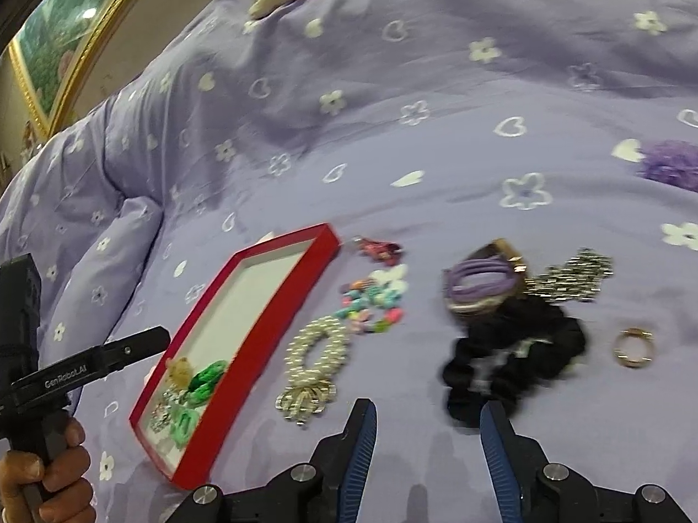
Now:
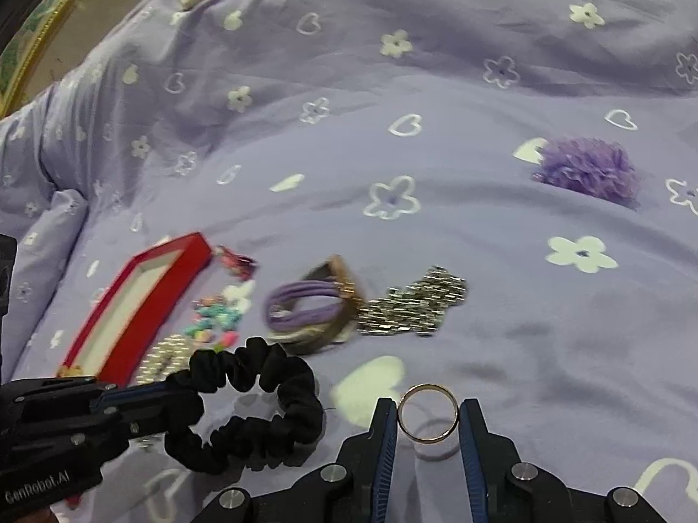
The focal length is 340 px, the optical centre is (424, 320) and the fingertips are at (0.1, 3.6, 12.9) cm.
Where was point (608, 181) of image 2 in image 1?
out of view
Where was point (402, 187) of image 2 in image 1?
[532, 182]
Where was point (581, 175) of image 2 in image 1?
[677, 172]
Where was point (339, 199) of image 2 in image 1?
[474, 193]
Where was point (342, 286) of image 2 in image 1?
[516, 261]
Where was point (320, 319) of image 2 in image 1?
[498, 291]
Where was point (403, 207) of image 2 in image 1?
[537, 199]
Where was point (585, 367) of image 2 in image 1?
out of view
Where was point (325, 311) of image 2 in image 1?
[500, 284]
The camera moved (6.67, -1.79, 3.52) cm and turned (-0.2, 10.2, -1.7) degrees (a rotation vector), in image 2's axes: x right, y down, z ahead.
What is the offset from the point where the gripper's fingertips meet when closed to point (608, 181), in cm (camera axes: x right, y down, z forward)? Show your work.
Same point in image 1: out of view, so can't triangulate
Depth by eye ≈ 19.2 cm
Right of the camera ≈ 12.5 cm
Down from the camera ≈ -9.5 cm
Offset = (right, down, depth) - fingertips = (12.5, -9.5, 19.2) - (0.1, 3.6, 12.9) = (12.4, -13.1, 6.3) cm
Between the fingers? no
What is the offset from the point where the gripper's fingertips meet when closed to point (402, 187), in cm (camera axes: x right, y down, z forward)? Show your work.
Same point in image 1: (532, 182)
Lens distortion: too large to triangulate
Depth by eye ≈ 24.7 cm
Right of the camera ≈ -1.7 cm
Down from the camera ≈ -10.3 cm
Offset = (right, down, depth) - fingertips = (-1.7, -10.3, 24.7) - (0.1, 3.6, 12.9) = (-1.8, -13.9, 11.8) cm
Between the fingers? no
